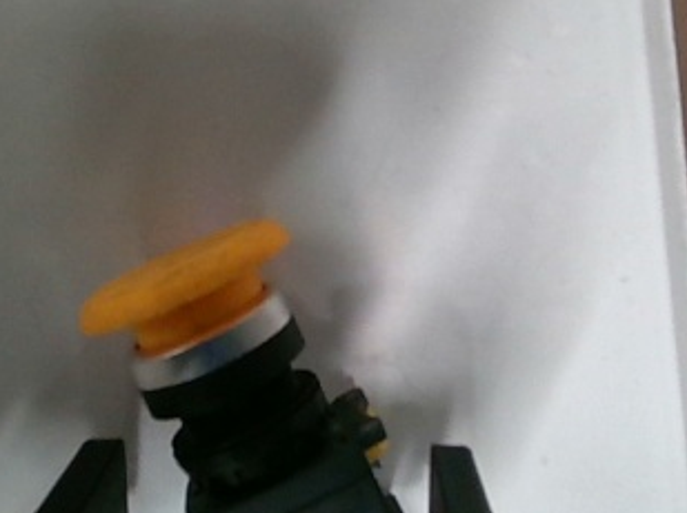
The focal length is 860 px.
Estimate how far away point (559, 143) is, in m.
0.175
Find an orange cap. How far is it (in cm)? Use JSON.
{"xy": [196, 289], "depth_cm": 14.3}
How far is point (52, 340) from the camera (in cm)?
16.4
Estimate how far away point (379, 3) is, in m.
0.171
